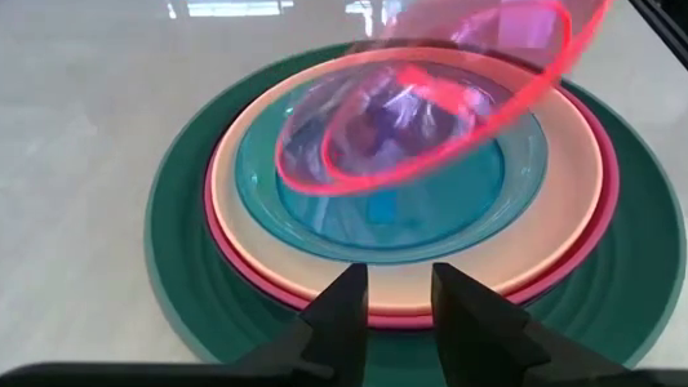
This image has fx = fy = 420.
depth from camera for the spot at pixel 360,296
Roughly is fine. Approx. 3 in
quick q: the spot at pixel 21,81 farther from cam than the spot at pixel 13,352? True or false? True
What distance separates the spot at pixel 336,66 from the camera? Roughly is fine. Approx. 10 in
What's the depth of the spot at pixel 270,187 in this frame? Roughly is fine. Approx. 8 in
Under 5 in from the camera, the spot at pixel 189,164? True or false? False
